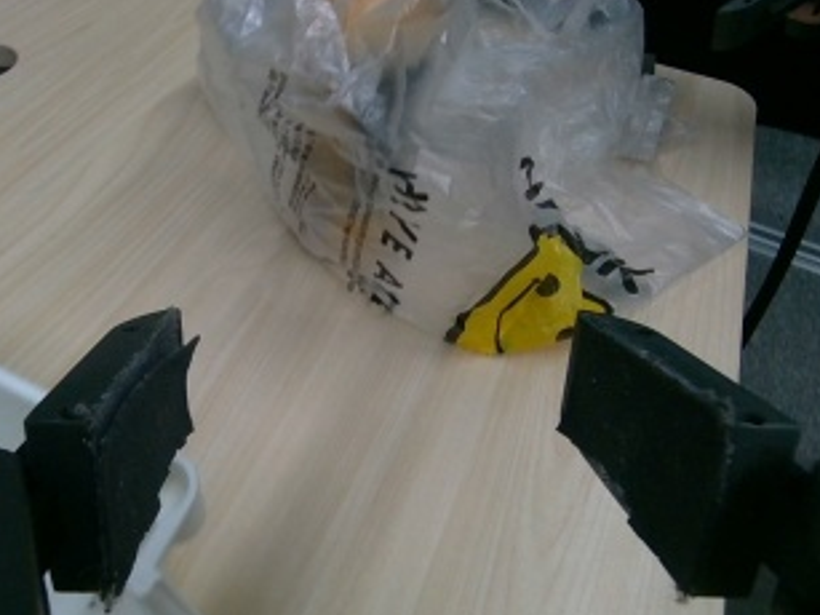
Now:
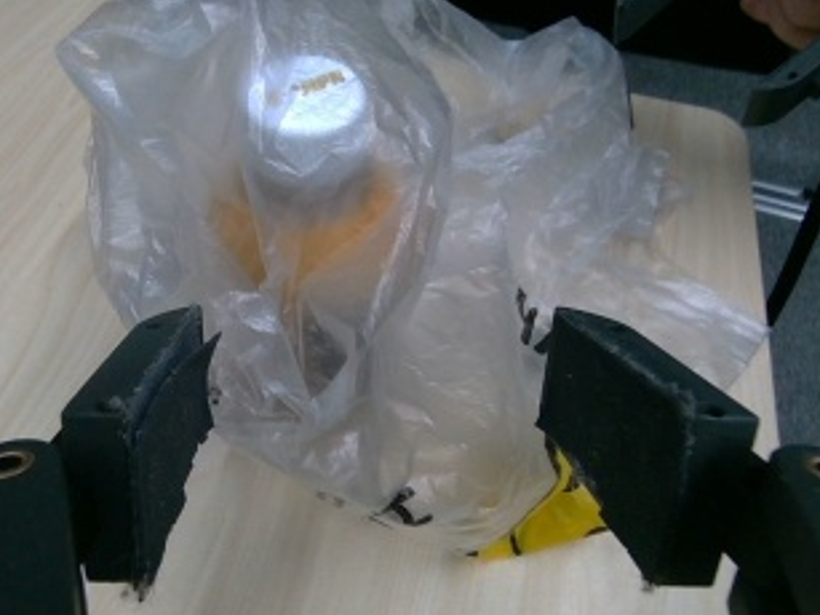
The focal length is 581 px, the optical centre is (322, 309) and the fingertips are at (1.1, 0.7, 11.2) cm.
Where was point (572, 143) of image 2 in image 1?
[588, 50]
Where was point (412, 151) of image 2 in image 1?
out of view
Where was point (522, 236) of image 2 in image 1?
[538, 124]
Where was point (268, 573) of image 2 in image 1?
[287, 342]
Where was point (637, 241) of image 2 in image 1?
[641, 164]
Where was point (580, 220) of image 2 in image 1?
[588, 120]
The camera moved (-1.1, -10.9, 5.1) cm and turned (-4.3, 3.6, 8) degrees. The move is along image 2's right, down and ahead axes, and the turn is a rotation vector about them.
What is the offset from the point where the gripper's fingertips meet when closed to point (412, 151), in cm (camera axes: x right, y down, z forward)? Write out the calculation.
Same point in image 1: out of view, so can't triangulate
Estimated depth ≈ 13.7 cm
Right of the camera = (x − centre x) × depth ÷ focal length = (412 − 322) × 13.7 ÷ 581 = 2.1 cm
Down from the camera = (y − centre y) × depth ÷ focal length = (151 − 309) × 13.7 ÷ 581 = -3.7 cm
Offset = (right, down, depth) − fingertips = (2.1, -3.7, 13.7) − (1.1, 0.7, 11.2) = (1.0, -4.4, 2.5) cm
Would the fingertips close on that exact spot? no
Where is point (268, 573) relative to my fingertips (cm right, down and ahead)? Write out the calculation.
Same point in image 1: (287, 342)
Lens distortion: small
Without the rotation = (287, 342) rotated by (4.3, -3.6, -8) degrees = (252, 306)
Shift in y = 306 − 573 = -267 px
Pixels from centre = 306 − 309 = -3 px
Depth = (focal length × move down − pixels from centre × move ahead) ÷ shift = (581 × (-10.9) − (-3) × 5.1) ÷ (-267) = (-6332.9 − (-15.3)) ÷ (-267) = -6317.6 ÷ (-267) = 23.7 cm
Right of the camera = (x − centre x) × depth ÷ focal length = (268 − 322) × 23.7 ÷ 581 = -2.2 cm
Down from the camera = (y − centre y) × depth ÷ focal length = (573 − 309) × 23.7 ÷ 581 = 10.8 cm
Offset = (right, down, depth) − fingertips = (-2.2, 10.8, 23.7) − (1.1, 0.7, 11.2) = (-3.3, 10.1, 12.5) cm
Would the fingertips close on that exact spot? no
